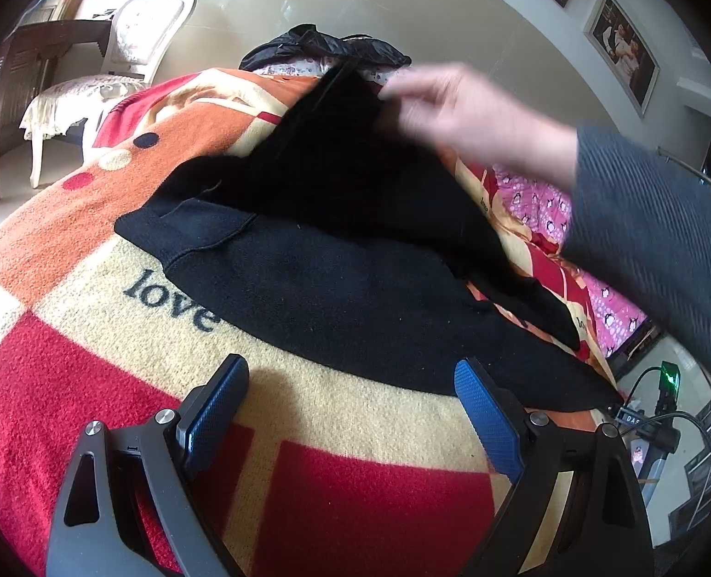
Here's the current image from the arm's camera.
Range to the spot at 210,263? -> Estimated at 14.0 cm.
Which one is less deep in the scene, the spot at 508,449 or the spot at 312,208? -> The spot at 508,449 is closest.
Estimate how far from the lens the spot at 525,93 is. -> Roughly 104.8 cm.
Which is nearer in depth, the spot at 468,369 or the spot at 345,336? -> The spot at 468,369, it seems.
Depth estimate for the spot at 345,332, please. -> The depth is 15.3 cm.
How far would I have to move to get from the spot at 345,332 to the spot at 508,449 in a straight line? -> Roughly 10.6 cm in a straight line.
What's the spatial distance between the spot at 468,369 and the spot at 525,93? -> Best guess: 168.0 cm.
